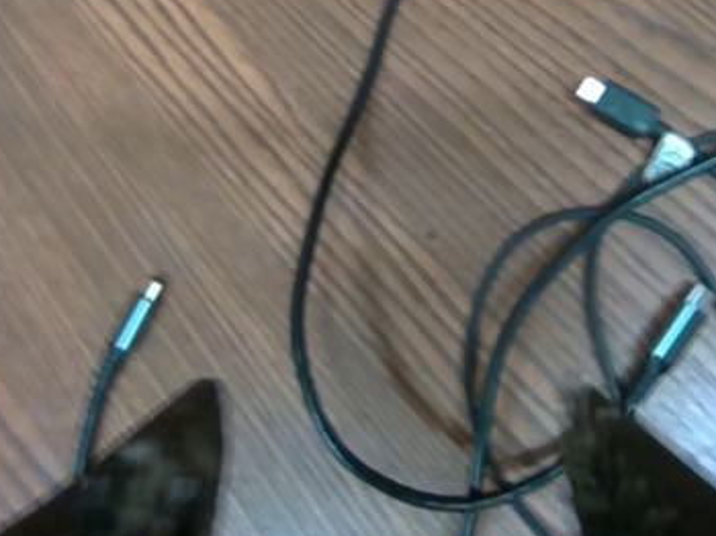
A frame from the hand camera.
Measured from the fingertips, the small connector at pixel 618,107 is 0.17 metres away.
